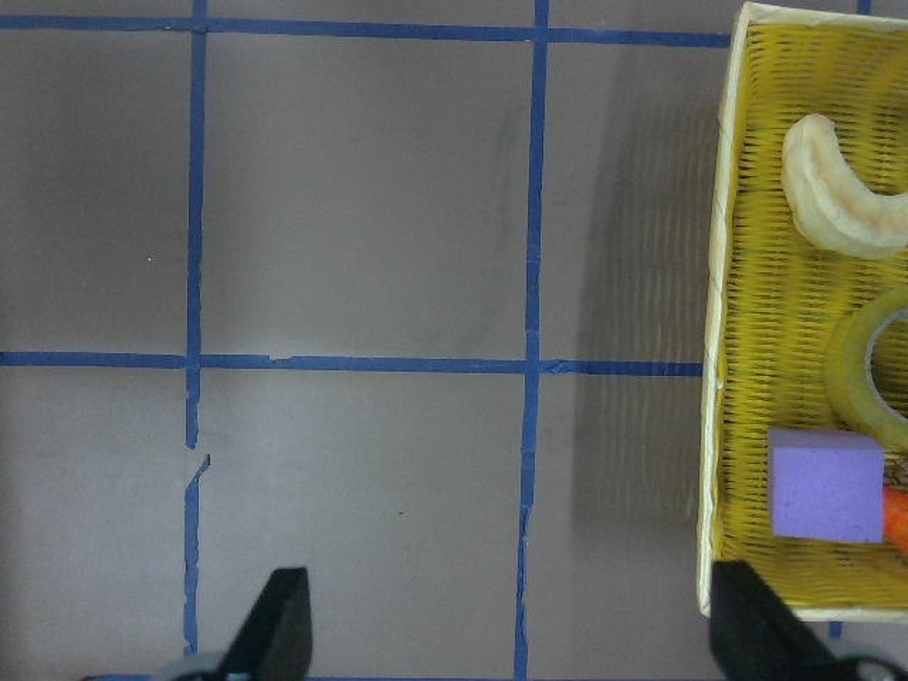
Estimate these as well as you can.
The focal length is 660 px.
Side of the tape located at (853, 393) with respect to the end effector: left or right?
Right.
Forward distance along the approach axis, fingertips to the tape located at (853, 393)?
About 26.8 centimetres.
